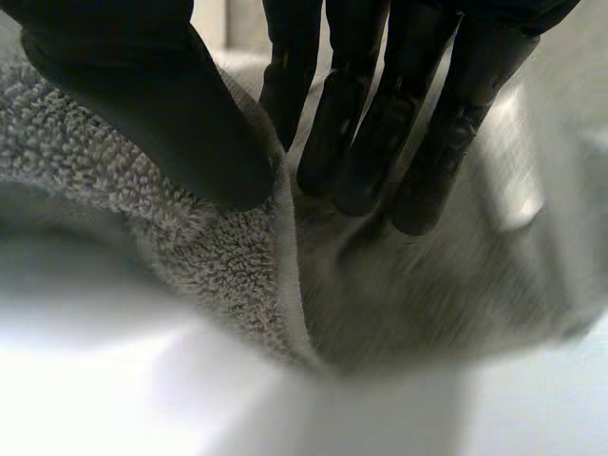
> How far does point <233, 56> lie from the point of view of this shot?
roughly 80.0 cm
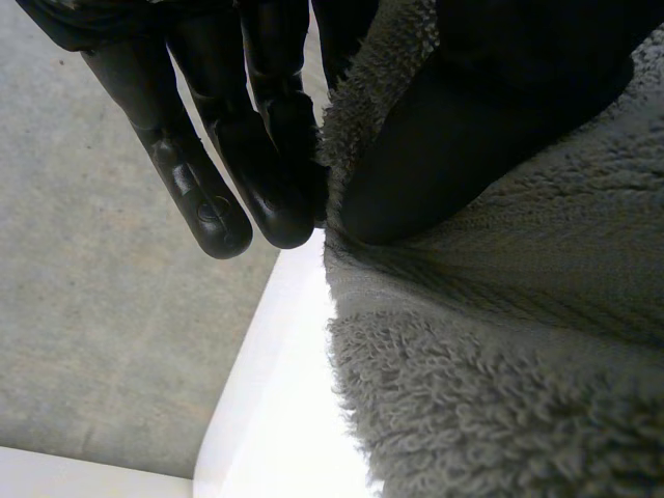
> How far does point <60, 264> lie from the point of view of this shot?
roughly 47.3 cm
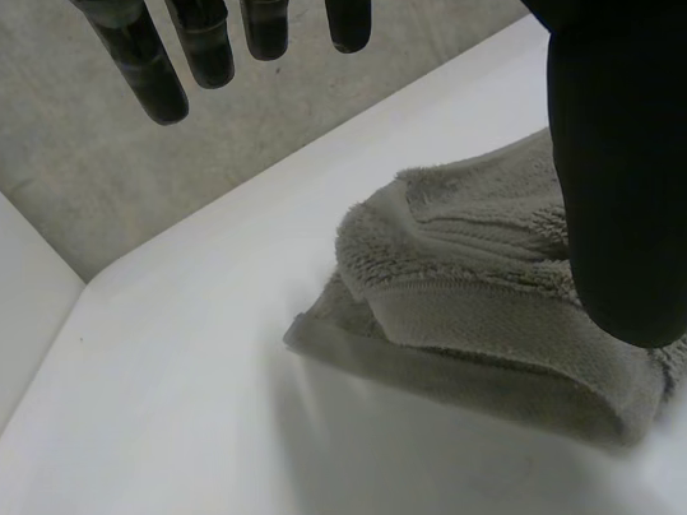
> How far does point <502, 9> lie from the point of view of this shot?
roughly 66.3 cm
